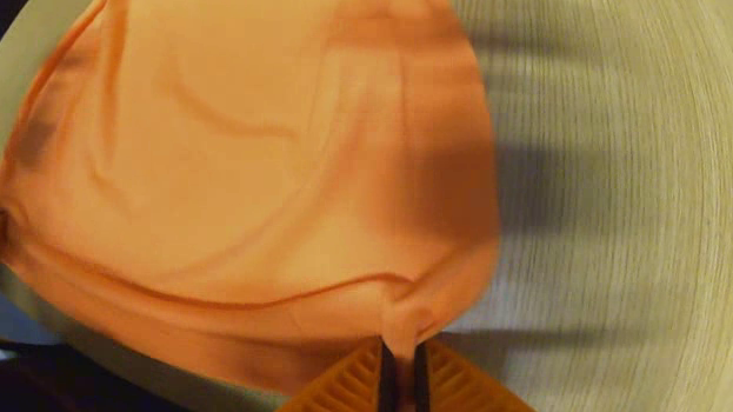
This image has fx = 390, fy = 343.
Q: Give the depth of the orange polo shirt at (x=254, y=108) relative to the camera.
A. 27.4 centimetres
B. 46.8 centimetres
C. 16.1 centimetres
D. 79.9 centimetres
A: C. 16.1 centimetres
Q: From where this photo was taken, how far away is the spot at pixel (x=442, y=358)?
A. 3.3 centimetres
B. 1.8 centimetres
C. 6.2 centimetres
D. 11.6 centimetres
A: D. 11.6 centimetres
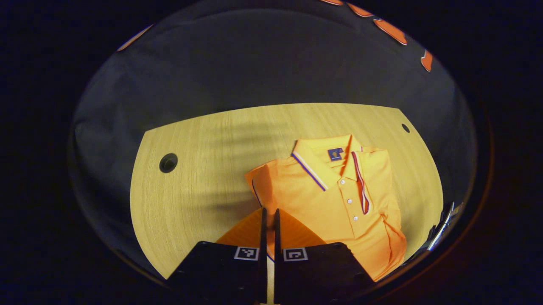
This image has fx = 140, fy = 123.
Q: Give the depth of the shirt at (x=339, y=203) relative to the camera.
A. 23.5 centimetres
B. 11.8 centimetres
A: A. 23.5 centimetres
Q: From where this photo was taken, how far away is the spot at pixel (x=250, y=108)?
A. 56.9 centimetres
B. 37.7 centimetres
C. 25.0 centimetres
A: B. 37.7 centimetres
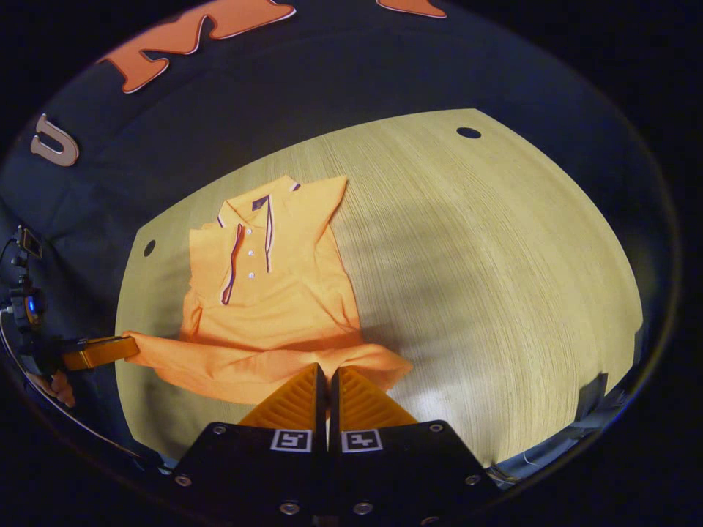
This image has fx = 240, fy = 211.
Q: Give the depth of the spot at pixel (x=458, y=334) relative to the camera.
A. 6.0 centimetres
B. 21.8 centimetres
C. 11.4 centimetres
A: B. 21.8 centimetres
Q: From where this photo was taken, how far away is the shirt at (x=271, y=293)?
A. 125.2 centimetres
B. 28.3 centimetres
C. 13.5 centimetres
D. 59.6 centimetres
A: B. 28.3 centimetres
